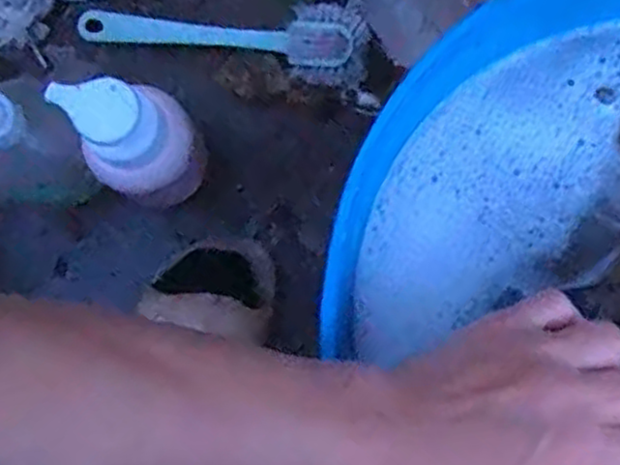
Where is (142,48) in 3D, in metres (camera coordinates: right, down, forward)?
(-0.127, -0.140, 0.559)

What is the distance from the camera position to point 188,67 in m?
0.552

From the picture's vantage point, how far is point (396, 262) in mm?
410

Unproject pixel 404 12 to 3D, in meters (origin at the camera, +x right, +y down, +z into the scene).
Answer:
(0.069, -0.159, 0.525)

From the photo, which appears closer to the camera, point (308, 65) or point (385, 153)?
point (385, 153)

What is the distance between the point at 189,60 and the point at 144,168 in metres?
0.148

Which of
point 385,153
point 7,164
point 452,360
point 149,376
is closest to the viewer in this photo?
point 149,376

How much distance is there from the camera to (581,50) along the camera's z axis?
42.8 centimetres

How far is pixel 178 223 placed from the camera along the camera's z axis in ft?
1.774

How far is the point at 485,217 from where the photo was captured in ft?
1.374

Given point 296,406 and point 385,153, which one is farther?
point 385,153

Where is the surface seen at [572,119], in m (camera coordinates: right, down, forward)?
(0.152, -0.066, 0.424)

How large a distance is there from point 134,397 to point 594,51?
0.329 meters

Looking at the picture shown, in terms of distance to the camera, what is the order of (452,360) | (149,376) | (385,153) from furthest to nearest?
(385,153)
(452,360)
(149,376)

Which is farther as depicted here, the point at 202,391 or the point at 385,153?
the point at 385,153

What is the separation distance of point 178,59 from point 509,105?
0.847 ft

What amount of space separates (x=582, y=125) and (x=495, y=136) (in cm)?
5.1

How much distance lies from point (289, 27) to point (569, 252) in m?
0.251

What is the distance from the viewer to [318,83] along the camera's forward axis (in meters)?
0.538

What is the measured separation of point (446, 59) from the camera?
1.247 feet

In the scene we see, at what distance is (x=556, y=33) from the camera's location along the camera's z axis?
16.80 inches

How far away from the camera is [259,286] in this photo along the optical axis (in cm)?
52.8

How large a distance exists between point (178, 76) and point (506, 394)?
363 millimetres
